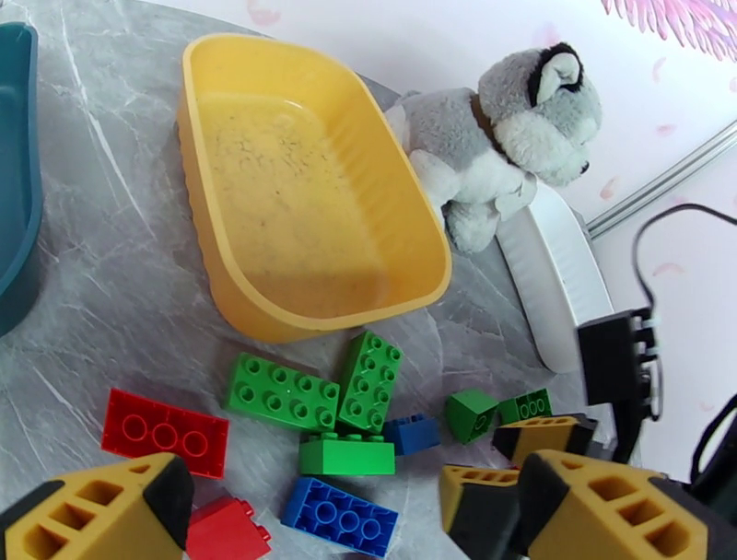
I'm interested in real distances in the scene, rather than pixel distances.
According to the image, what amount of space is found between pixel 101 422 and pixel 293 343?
131 mm

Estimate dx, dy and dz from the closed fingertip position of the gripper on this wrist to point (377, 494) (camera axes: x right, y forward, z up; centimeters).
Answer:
(1.0, 13.9, -8.7)

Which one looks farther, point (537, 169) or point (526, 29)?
point (526, 29)

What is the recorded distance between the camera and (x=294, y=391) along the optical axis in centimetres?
20.9

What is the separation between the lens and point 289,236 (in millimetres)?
272

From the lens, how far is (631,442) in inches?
5.92

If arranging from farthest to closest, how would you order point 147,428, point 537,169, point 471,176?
point 471,176, point 537,169, point 147,428

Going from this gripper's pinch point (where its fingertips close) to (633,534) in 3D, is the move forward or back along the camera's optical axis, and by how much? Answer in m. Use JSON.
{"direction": "back", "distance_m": 0.046}

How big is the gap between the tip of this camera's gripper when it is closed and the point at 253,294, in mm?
104

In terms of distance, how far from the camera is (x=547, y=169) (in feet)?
0.890

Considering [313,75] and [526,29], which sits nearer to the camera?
[313,75]

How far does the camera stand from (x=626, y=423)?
15.2cm

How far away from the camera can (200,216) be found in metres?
0.206

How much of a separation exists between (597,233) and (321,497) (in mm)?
811

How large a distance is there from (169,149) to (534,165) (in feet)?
0.914

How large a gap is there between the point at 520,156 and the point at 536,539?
0.264 meters

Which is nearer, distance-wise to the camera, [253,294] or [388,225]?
[253,294]

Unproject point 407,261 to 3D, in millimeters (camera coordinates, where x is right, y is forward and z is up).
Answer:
(37, 286, 20)

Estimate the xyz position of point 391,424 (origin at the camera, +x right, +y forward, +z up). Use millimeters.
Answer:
(21, 233, -85)

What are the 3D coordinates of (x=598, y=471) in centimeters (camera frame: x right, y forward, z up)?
(5.7, 7.0, -4.3)

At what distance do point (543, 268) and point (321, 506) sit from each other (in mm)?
321

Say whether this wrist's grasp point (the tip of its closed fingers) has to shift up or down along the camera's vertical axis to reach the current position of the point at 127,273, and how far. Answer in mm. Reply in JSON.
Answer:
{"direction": "up", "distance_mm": 58}

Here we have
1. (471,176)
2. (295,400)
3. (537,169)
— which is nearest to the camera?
(295,400)

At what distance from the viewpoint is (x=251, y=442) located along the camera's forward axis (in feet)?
0.663

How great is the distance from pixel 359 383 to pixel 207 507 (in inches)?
4.63

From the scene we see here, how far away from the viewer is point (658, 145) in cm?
51.9

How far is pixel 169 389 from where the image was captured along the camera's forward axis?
18.8 centimetres
